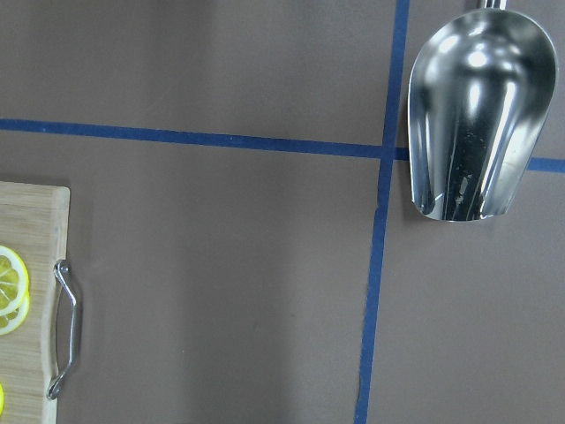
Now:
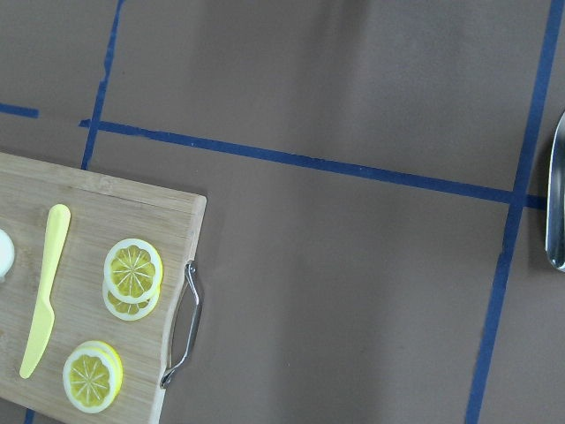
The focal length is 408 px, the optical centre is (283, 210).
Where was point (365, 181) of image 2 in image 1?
[237, 151]
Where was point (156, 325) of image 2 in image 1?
[32, 335]
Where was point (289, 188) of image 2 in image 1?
[158, 167]
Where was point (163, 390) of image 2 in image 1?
[53, 401]
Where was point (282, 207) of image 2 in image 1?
[153, 188]
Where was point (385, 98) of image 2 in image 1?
[247, 60]
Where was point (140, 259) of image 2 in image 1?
[0, 266]
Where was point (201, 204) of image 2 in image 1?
[62, 196]
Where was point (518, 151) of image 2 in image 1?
[384, 104]
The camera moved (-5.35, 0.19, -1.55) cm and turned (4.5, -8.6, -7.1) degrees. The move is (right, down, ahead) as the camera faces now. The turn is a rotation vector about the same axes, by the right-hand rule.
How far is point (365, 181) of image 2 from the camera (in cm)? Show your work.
Match in image 1: (237, 151)
Lens distortion: small
Corrected for the turn = (237, 151) rotated by (-4.5, 8.6, 7.1) degrees = (304, 182)
Disparity in x = 304 - 365 = -61 px
Pixels from centre = 304 - 283 = 21 px
Depth = (focal length * move right - pixels from centre * move ahead) / disparity = (408 * (-5.35) - 21 * (-1.55)) / (-61) = (-2182.8 - (-32.55)) / (-61) = -2150.25 / (-61) = 35.2 cm
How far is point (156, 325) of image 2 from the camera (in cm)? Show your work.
Match in image 1: (32, 335)
Lens distortion: small
Corrected for the turn = (32, 335) rotated by (-4.5, 8.6, 7.1) degrees = (91, 333)
Disparity in x = 91 - 156 = -65 px
Pixels from centre = 91 - 283 = -192 px
Depth = (focal length * move right - pixels from centre * move ahead) / disparity = (408 * (-5.35) - (-192) * (-1.55)) / (-65) = (-2182.8 - 297.6) / (-65) = -2480.4 / (-65) = 38.2 cm
